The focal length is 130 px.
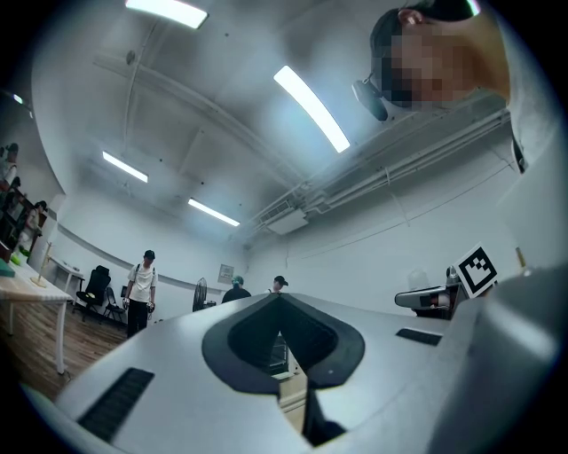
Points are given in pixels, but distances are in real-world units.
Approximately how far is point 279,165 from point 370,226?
2167 millimetres

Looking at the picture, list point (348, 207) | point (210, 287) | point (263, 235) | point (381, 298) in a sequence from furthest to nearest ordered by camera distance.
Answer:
point (263, 235) → point (210, 287) → point (348, 207) → point (381, 298)

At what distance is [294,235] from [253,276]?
1.907 meters

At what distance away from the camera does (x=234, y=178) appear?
2.796 meters

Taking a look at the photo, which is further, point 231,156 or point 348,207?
point 348,207

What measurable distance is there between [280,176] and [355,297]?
261.8 cm

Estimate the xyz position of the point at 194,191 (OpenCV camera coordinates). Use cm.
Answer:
(-219.7, -90.8, 296.6)

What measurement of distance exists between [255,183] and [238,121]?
4.536 ft

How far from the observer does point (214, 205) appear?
341.2 centimetres

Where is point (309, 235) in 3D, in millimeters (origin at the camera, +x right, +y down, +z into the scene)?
(672, 210, 3243)

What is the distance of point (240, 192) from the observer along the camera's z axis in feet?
10.293

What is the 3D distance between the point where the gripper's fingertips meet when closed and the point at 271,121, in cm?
256.2

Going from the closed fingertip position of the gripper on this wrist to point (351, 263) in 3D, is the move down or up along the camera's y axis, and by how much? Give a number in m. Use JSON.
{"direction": "down", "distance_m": 0.629}

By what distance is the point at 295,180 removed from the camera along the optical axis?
9.555ft

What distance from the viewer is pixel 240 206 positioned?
351.5 centimetres

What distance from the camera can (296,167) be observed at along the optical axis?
104.63 inches

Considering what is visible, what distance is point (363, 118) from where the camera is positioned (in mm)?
1756

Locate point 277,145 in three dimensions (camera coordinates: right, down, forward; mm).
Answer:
(-86, -1517, 2267)

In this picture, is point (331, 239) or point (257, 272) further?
point (257, 272)

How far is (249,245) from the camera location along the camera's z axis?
4837 mm

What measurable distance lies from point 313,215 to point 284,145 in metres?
1.713

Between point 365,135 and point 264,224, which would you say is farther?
point 264,224

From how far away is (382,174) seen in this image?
69.80 inches

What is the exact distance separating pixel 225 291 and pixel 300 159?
13.772 feet

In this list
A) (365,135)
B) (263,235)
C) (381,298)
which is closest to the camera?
(381,298)

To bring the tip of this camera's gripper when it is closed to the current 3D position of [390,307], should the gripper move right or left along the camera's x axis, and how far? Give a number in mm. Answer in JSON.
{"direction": "right", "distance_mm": 1638}

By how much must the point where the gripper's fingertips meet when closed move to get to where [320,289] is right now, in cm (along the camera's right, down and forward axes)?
(76.1, 119.0, 233.8)
